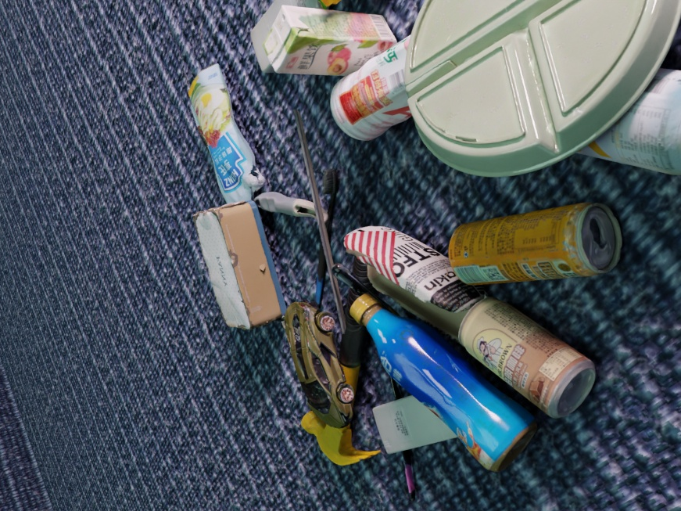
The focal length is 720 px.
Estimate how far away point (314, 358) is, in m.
0.823
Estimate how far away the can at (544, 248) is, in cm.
60.4
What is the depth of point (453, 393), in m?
0.664
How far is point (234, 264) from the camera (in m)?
0.940
